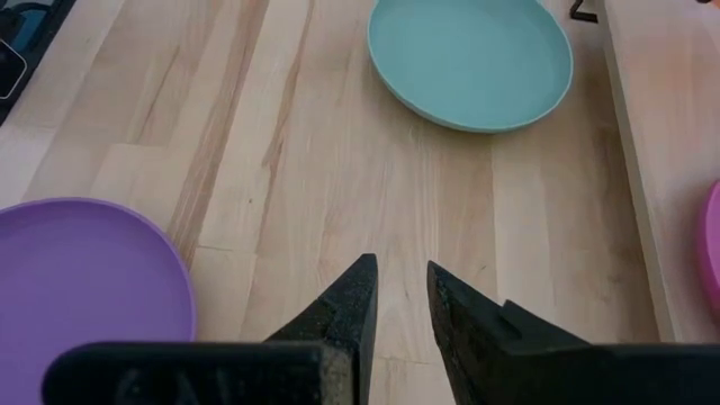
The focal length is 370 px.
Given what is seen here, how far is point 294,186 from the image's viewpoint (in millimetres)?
301

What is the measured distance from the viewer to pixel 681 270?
25.1 cm

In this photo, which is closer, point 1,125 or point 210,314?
point 210,314

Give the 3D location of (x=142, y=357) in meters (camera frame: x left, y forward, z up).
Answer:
(0.022, 0.036, -0.015)

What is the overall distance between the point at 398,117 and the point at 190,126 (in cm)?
18.4

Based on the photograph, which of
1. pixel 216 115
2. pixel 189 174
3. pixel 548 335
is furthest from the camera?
pixel 216 115

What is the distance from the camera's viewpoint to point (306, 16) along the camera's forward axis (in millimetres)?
376

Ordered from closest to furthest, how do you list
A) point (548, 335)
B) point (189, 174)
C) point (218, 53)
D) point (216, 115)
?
point (548, 335), point (189, 174), point (216, 115), point (218, 53)

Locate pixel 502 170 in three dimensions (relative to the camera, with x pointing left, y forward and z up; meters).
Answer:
(-0.126, 0.324, 0.031)

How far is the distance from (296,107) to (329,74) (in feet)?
0.160

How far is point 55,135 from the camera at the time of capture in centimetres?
30.0

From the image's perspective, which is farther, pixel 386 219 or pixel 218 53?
pixel 218 53

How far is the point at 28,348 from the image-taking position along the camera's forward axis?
0.777 ft

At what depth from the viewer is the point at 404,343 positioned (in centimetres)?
26.1

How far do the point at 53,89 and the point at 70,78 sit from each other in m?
0.017

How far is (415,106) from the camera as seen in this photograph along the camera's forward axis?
30.6 centimetres

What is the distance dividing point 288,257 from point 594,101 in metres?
0.335

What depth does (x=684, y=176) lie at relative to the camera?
0.282 metres

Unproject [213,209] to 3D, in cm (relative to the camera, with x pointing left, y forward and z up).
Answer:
(11.6, 28.7, -0.4)

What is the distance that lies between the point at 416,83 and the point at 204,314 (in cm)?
26.6

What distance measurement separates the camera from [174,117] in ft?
1.037

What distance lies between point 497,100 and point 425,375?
9.87 inches

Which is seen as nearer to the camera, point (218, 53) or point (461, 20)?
point (218, 53)
